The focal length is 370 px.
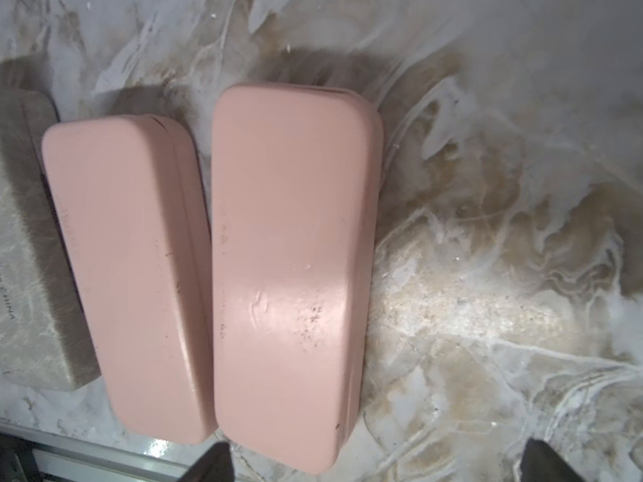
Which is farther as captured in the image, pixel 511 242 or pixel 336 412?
pixel 336 412

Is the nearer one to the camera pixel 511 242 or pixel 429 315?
pixel 511 242

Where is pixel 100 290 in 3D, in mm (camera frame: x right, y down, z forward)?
(-110, 24, 208)

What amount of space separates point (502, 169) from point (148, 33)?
17.8 cm

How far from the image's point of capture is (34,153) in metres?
0.225

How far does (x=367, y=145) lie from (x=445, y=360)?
0.100m

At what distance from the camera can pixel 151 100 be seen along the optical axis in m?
0.206

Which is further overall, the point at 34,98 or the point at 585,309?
the point at 34,98

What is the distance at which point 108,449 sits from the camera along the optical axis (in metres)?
0.303

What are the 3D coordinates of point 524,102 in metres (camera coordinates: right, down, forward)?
(0.077, -0.049, 0.128)

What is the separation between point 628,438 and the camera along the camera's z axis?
13.5 cm

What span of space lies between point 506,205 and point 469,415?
0.316ft

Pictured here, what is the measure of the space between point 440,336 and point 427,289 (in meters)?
0.023

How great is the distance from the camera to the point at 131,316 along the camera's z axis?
0.204m

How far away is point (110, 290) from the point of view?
0.205 meters

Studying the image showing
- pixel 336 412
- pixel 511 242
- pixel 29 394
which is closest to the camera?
pixel 511 242

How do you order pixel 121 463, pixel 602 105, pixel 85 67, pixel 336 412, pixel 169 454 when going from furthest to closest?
pixel 121 463 → pixel 169 454 → pixel 85 67 → pixel 336 412 → pixel 602 105

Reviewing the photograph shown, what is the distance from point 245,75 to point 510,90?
11.7cm

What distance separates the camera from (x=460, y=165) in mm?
143

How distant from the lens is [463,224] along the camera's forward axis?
14.8cm

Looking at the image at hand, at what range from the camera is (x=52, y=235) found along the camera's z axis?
230mm

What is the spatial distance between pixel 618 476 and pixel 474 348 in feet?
0.268

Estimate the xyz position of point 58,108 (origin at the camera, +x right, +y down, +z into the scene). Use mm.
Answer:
(-145, -69, 237)
